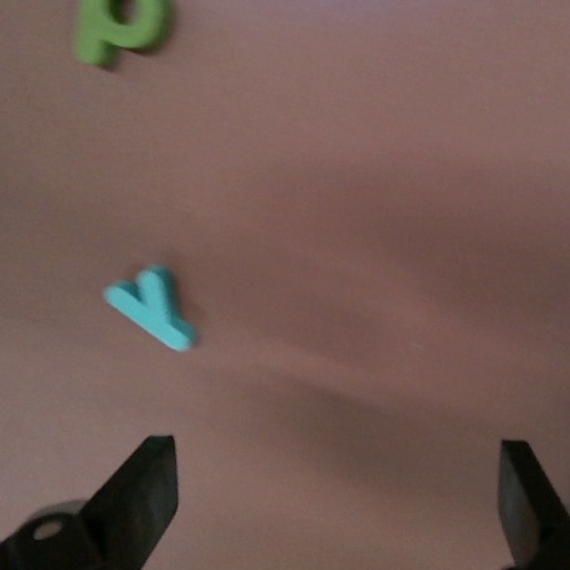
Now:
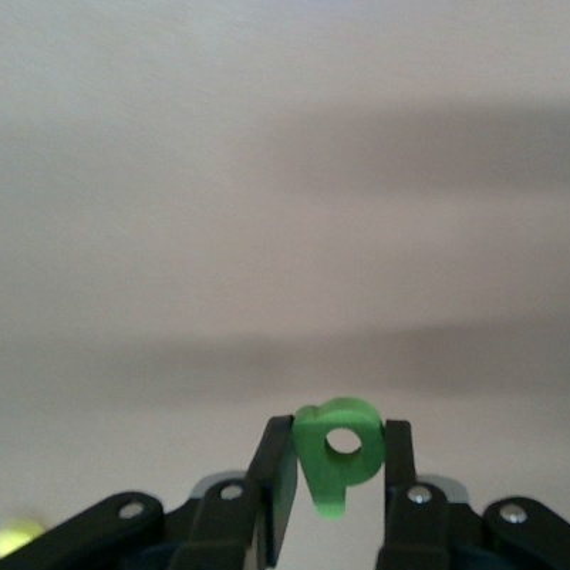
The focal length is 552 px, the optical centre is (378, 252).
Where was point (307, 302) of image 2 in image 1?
[390, 98]
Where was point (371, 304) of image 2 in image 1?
[460, 136]
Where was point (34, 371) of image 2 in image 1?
[24, 37]
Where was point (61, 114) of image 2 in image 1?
out of view
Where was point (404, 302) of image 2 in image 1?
[497, 150]
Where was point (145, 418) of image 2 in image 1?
[130, 159]
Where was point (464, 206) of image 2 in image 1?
out of view
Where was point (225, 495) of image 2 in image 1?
on the gripper
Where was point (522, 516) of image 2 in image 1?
on the gripper
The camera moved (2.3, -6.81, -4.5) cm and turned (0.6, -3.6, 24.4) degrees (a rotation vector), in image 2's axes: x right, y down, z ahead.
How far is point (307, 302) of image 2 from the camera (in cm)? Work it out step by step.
In image 1: (390, 98)
Lens distortion: small
Corrected for the turn = (390, 98) rotated by (-0.6, 3.6, -24.4) degrees = (360, 106)
Shift in y = 106 - 302 = -196 px
Pixels from centre = 106 - 252 = -146 px
Depth = (focal length * move down - pixels from centre * move ahead) / shift = (552 * (-6.81) - (-146) * (-4.5)) / (-196) = (-3759.12 - 657) / (-196) = -4416.12 / (-196) = 22.5 cm
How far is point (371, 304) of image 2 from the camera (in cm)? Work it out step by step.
In image 1: (460, 136)
Lens distortion: small
Corrected for the turn = (460, 136) rotated by (-0.6, 3.6, -24.4) degrees = (440, 110)
Shift in y = 110 - 304 = -194 px
Pixels from centre = 110 - 252 = -142 px
Depth = (focal length * move down - pixels from centre * move ahead) / shift = (552 * (-6.81) - (-142) * (-4.5)) / (-194) = (-3759.12 - 639) / (-194) = -4398.12 / (-194) = 22.7 cm
